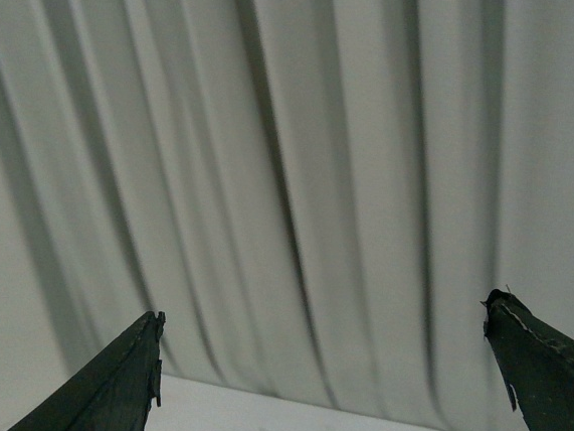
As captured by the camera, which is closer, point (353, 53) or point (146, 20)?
point (353, 53)

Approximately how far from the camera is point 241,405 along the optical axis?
2.298 feet

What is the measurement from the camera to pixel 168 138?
0.57 metres

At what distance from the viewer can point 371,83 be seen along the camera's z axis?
42.1cm

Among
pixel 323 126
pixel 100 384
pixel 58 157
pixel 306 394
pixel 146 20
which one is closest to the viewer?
pixel 100 384

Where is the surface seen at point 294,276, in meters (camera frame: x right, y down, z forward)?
(0.010, 0.087, 0.573)

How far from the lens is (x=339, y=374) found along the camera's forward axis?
60.0cm

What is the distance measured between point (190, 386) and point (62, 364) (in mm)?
314

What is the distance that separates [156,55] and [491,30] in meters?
0.39

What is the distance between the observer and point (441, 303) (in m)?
0.48

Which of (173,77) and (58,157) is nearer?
(173,77)

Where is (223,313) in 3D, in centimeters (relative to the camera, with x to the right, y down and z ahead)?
(-10.9, 16.8, 67.9)

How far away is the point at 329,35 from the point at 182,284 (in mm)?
472

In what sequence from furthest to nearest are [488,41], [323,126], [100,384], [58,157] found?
[58,157] > [323,126] > [488,41] > [100,384]

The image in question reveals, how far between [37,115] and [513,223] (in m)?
0.81

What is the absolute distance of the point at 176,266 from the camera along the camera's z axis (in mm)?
690

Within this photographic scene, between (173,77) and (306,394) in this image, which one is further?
(306,394)

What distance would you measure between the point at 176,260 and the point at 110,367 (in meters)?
0.63

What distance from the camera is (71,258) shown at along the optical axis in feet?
2.77

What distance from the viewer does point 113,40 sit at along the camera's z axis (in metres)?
0.59

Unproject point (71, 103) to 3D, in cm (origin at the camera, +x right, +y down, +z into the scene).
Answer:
(-36.7, -19.1, 67.1)

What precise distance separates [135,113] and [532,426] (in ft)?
2.09

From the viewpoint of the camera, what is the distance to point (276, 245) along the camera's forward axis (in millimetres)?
565
